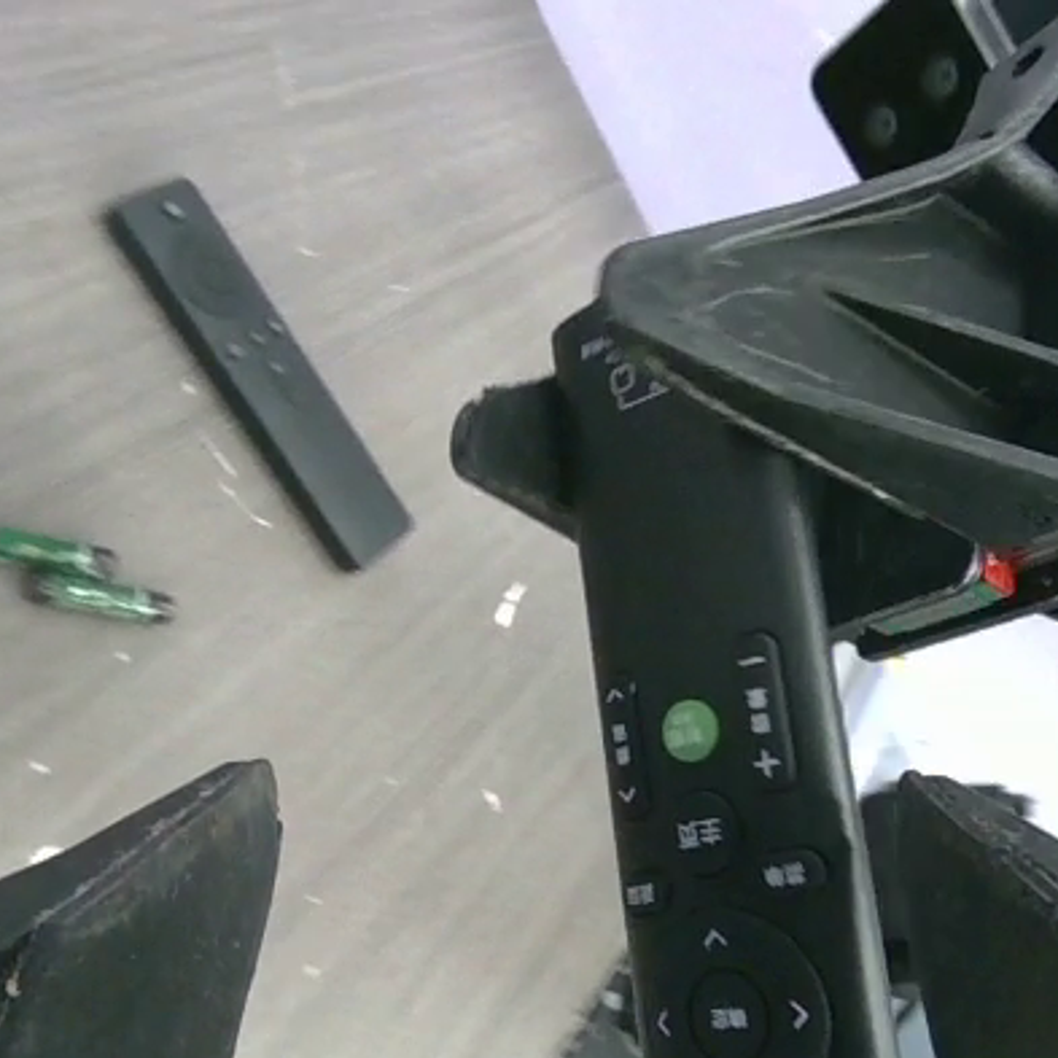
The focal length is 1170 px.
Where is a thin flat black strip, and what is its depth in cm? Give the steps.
Location: (259, 370)
Edge pixels: (142, 192), (384, 555)
Size in the image = √((384 - 142)² + (555 - 192)²) = 436 px
Actual size ≈ 15.1 cm
Depth = focal length × actual size / size in the image = 1170 × 15.1 / 436 = 40.5 cm
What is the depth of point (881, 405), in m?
0.164
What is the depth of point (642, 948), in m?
0.158
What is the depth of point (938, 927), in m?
0.129
